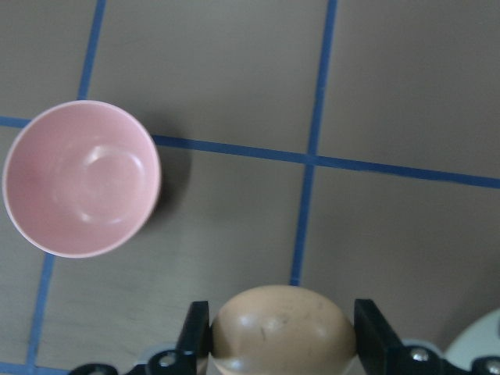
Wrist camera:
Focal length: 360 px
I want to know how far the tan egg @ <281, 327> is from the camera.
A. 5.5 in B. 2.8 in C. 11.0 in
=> A
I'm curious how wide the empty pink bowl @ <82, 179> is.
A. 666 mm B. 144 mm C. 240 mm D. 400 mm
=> B
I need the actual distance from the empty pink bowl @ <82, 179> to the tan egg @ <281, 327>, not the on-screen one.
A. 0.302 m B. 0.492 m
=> A
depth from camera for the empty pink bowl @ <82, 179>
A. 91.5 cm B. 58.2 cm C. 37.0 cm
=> C
